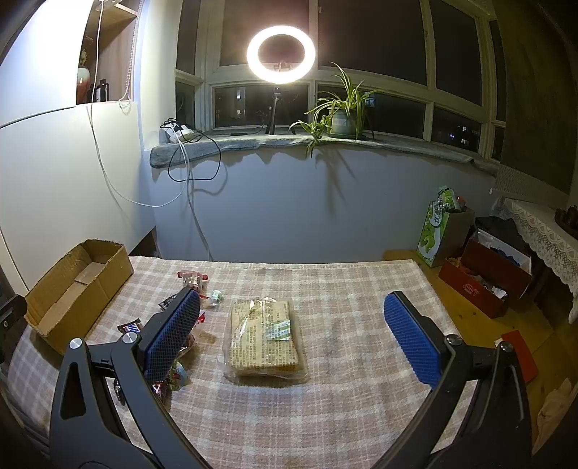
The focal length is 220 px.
* **the spot at (465, 256) depth from viewpoint (cm):** 64.1
* **the spot at (431, 193) observed depth (cm):** 76.7
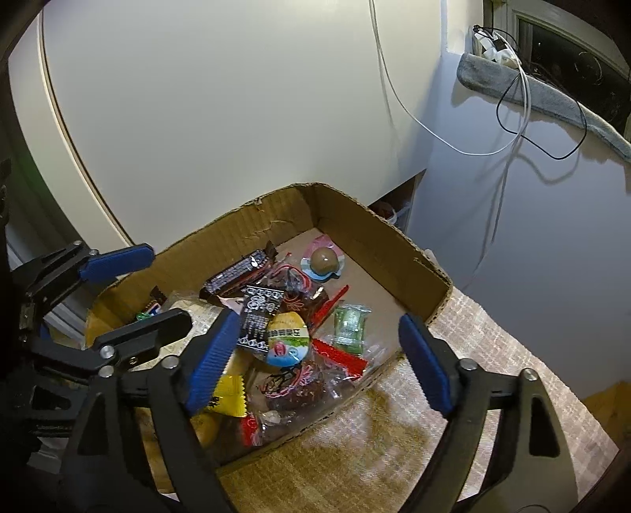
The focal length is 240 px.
* **the spot at (177, 332) depth from viewpoint (cm):** 10.4
* **the spot at (412, 251) observed depth (cm):** 16.2
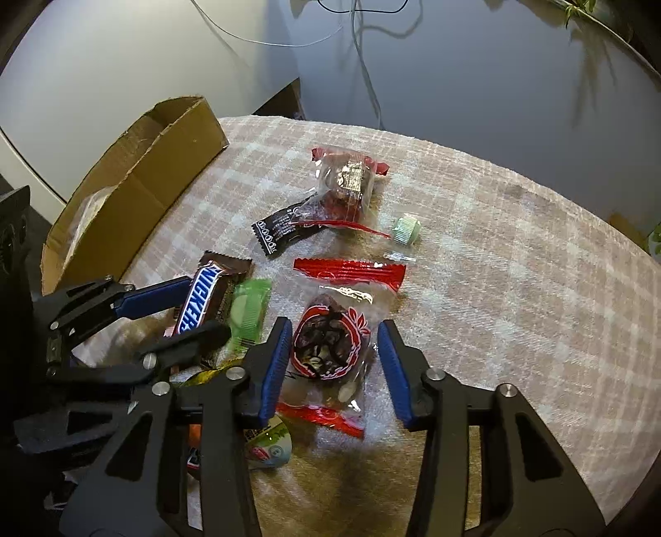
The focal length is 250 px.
* **the spot at (428, 176) depth from viewpoint (cm):** 17.3
* **the spot at (485, 357) observed depth (cm):** 11.3
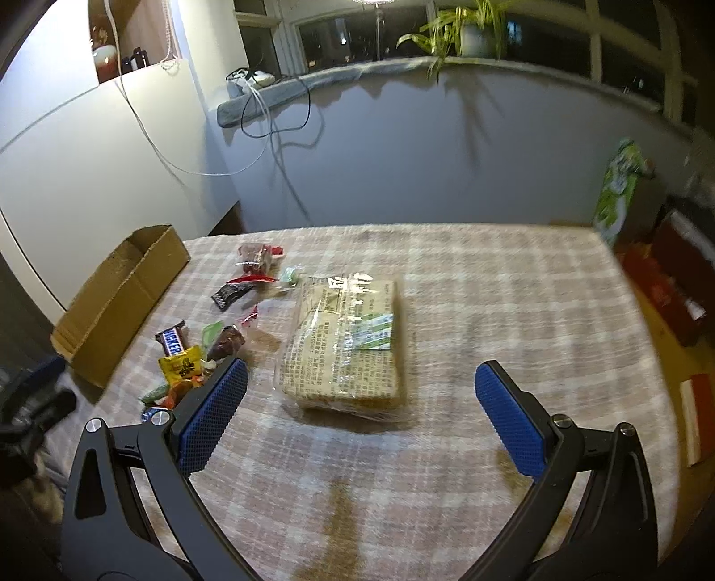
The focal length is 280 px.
* **the spot at (321, 156) depth from viewpoint (cm):** 67.7
* **the spot at (314, 328) observed depth (cm):** 20.3
